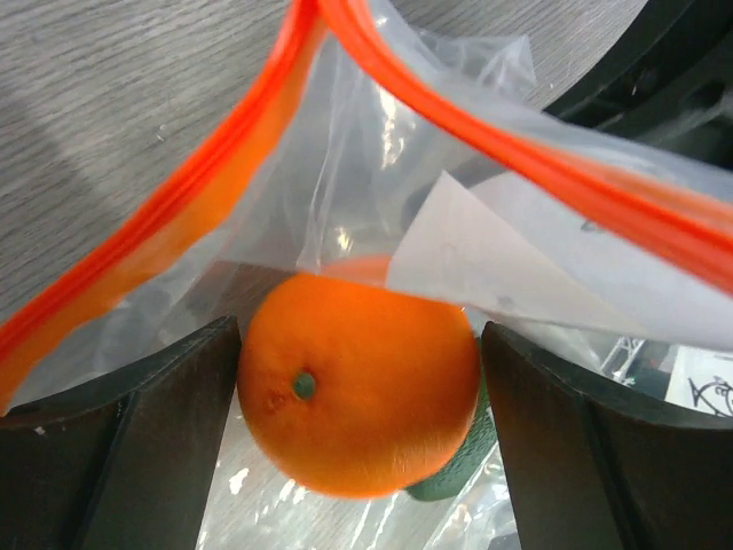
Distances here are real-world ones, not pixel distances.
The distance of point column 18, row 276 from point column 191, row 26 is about 8.7 cm.
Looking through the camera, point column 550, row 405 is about 9.5 cm away.
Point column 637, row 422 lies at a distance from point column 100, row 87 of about 14.7 cm.
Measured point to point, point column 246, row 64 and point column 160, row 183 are 4.8 cm apart.
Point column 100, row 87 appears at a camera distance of 12.2 cm.
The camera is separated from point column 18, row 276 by 11.9 cm.
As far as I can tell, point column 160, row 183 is 13.7 cm from the camera.
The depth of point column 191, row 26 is 13.4 cm.
